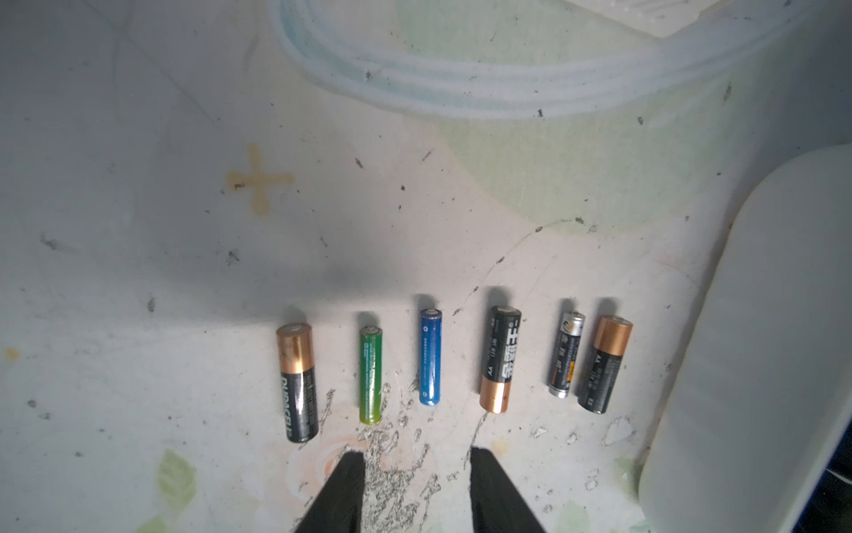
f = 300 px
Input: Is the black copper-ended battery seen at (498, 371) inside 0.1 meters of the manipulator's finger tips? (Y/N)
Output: Y
